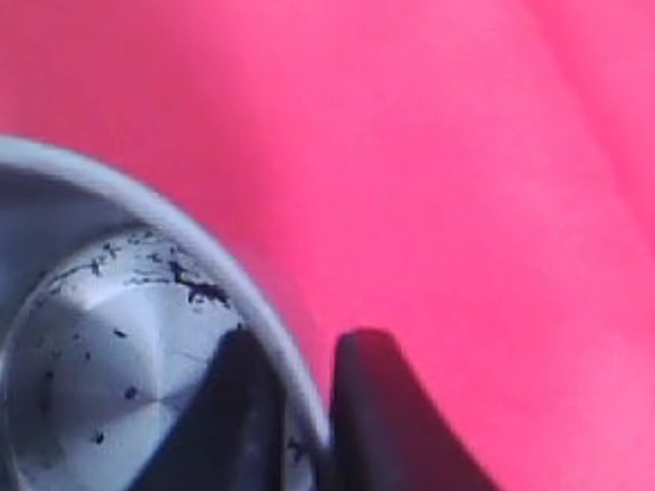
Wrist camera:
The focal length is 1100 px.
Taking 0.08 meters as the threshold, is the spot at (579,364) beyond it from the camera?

Yes.

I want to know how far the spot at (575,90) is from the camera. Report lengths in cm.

It's 19.2 centimeters away.

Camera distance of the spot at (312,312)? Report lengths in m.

About 0.202 meters from the camera.

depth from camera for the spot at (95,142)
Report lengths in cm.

I'd say 21.7 centimeters.

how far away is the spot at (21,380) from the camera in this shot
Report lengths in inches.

The camera is 6.5 inches from the spot at (21,380).

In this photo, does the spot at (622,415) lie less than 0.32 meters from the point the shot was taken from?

Yes.

